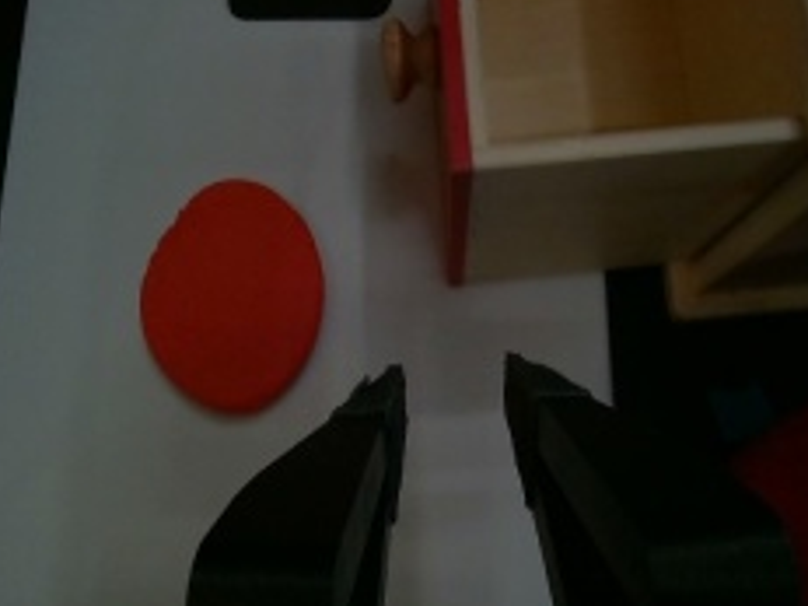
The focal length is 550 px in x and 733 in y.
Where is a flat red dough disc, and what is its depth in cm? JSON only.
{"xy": [239, 299], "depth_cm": 20.7}
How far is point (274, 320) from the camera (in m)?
0.21
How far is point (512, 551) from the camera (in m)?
0.20
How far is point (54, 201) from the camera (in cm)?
22.4
